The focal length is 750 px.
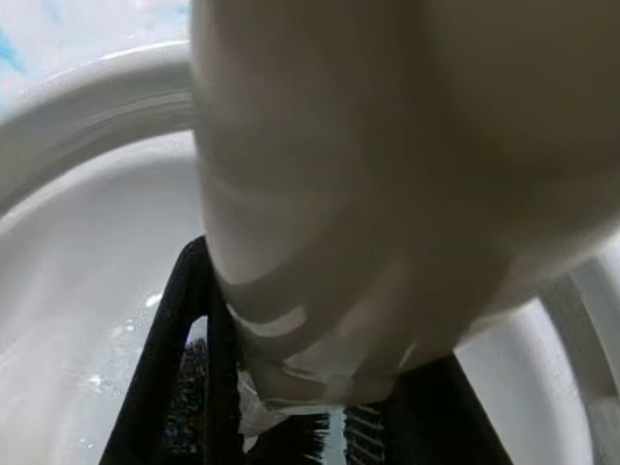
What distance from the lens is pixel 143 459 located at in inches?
3.22

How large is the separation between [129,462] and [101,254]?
0.832ft

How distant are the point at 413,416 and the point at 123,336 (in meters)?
0.280

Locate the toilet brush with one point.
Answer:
(397, 108)

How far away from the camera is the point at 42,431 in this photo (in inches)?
13.27

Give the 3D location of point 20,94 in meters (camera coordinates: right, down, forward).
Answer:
(-0.093, -0.044, 0.234)

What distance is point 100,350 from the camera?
0.349 meters

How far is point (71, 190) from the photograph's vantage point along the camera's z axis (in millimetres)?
289

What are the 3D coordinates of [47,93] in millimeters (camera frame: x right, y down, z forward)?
(-85, -45, 237)

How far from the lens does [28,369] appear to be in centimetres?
32.7

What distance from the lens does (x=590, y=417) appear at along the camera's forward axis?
0.291 metres

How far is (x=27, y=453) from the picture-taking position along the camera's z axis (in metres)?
0.333

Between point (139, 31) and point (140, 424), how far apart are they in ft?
0.593

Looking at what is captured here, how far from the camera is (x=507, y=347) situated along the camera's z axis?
311 mm
